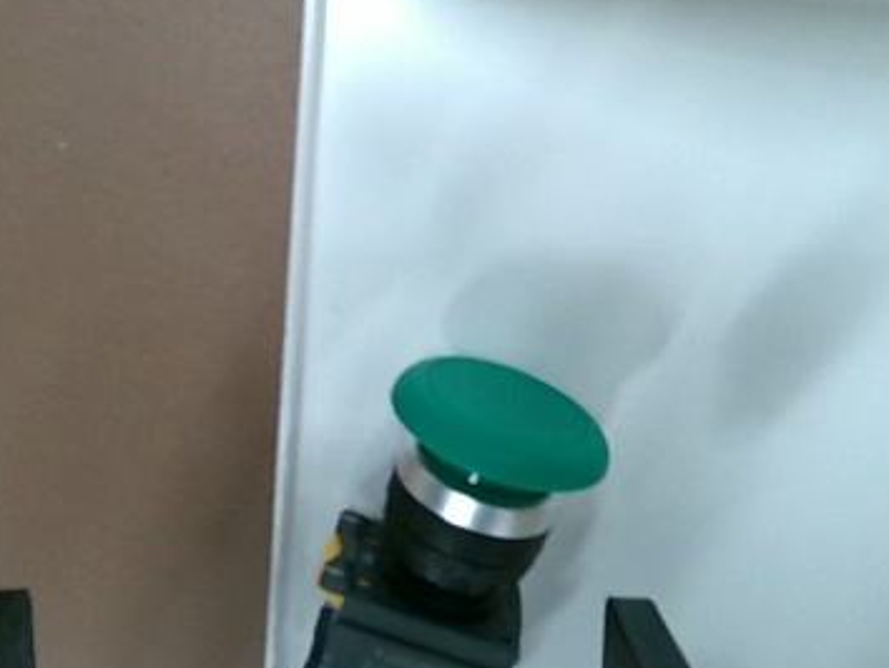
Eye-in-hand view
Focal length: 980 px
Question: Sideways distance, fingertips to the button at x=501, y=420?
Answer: 2.9 cm to the right to line up with the button at x=501, y=420.

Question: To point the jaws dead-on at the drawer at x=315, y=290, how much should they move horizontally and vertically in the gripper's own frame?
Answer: To center the drawer at x=315, y=290 on the tool axis, the gripper moves 0.3 cm to the left and 5.3 cm up.

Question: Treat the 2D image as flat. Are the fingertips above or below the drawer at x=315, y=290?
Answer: In the 2D image, the fingertips are below the drawer at x=315, y=290.

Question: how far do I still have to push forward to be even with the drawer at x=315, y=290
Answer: Estimated 2.1 cm.

